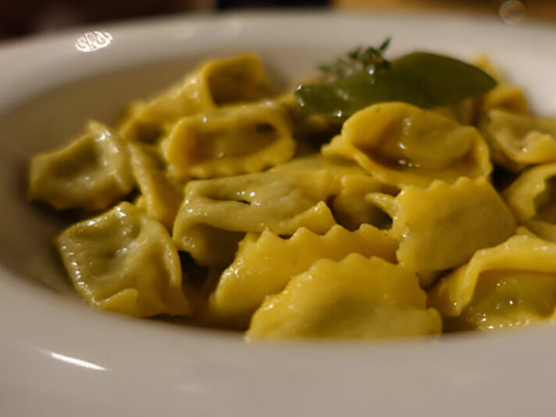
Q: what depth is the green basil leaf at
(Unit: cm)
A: 25.0 cm
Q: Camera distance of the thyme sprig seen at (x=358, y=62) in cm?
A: 27.6 cm
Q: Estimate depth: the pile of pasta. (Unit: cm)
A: 23.8 cm
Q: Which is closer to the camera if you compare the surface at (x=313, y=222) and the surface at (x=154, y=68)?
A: the surface at (x=313, y=222)
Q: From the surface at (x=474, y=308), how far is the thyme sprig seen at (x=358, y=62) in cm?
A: 8.7 cm
